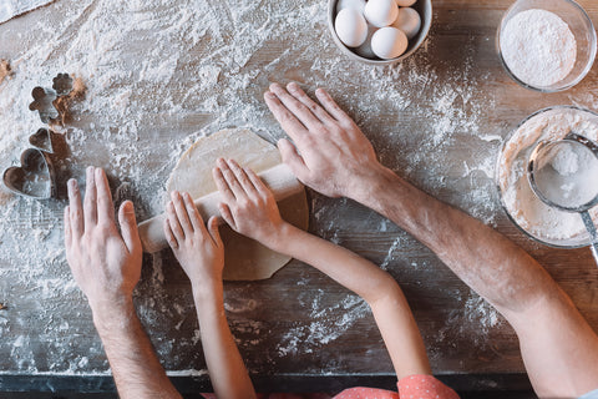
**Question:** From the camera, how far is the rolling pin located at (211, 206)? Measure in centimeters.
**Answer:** The camera is 93.5 cm from the rolling pin located at (211, 206).

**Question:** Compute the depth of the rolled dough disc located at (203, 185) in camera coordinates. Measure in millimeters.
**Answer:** 972 mm, roughly.

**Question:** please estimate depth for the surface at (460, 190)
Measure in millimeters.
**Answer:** 970 mm, roughly.

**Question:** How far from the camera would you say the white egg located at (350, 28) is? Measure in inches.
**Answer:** It's 35.1 in away.

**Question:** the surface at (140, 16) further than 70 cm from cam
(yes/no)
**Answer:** Yes

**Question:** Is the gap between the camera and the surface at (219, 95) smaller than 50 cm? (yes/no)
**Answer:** No

